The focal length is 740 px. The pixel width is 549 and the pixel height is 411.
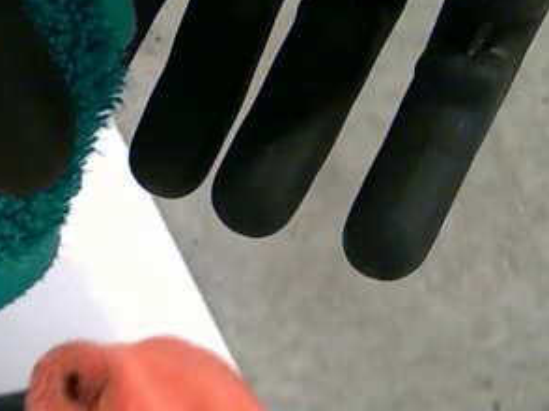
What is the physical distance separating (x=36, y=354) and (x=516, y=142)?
413mm

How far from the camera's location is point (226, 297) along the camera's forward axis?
724mm

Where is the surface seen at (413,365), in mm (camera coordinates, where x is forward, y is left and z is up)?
(687, -125, -146)

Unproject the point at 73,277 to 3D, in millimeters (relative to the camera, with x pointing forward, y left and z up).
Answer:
(537, 150, -54)

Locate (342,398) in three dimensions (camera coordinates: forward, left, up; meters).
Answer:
(0.710, -0.064, -0.185)

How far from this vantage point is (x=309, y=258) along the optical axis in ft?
2.28

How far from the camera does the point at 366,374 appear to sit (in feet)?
2.29

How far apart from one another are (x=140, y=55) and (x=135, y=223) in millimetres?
164

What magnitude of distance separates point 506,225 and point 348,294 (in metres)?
0.15

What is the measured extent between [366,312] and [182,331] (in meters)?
0.17

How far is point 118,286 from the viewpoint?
0.59 meters

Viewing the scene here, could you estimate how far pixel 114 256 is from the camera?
1.988 ft

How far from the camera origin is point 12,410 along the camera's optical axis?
1.187 ft

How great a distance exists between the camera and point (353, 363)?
70.1 cm

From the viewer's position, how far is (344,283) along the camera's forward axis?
27.16 inches

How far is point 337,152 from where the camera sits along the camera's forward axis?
0.67 meters

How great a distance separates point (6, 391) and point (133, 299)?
18.9cm

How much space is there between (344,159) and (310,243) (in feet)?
0.27
